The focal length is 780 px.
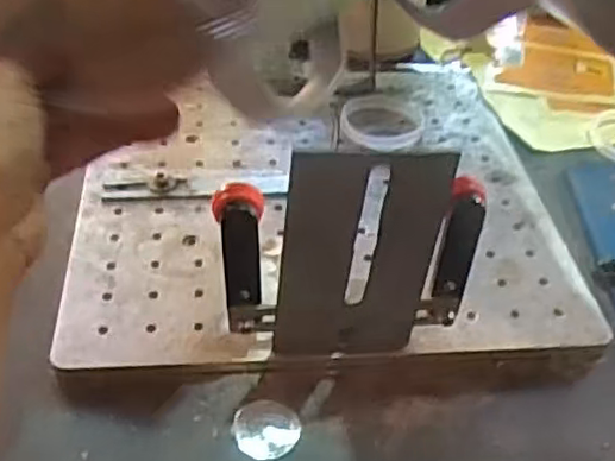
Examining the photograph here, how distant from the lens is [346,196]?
33.5 centimetres

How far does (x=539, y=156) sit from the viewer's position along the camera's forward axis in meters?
0.571

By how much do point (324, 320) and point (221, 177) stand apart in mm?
164

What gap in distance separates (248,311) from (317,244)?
0.212 ft

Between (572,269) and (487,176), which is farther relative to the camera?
(487,176)

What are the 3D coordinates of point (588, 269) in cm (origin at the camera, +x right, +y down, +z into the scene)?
(17.1, 2.4, 47.2)

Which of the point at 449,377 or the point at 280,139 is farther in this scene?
the point at 280,139

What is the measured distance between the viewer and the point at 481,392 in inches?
15.74

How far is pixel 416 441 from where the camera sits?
14.88 inches

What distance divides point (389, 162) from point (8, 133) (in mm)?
152

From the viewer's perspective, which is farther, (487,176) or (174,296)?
(487,176)

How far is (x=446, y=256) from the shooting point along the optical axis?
0.390m

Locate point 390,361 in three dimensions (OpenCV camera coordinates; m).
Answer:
(0.044, 0.069, 0.410)

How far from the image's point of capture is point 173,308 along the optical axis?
1.379 ft

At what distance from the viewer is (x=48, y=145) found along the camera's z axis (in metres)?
0.348

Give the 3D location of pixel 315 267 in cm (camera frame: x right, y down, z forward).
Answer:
(0.4, 1.8, 36.3)

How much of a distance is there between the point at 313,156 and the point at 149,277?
0.160 metres

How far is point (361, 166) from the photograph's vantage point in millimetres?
328

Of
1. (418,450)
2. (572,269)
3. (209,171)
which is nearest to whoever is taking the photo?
(418,450)

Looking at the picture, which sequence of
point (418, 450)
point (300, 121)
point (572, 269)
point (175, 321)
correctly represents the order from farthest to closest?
point (300, 121) → point (572, 269) → point (175, 321) → point (418, 450)

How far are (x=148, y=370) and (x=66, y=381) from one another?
0.132 feet

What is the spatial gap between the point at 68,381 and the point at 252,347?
0.093 metres

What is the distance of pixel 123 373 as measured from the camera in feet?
1.285
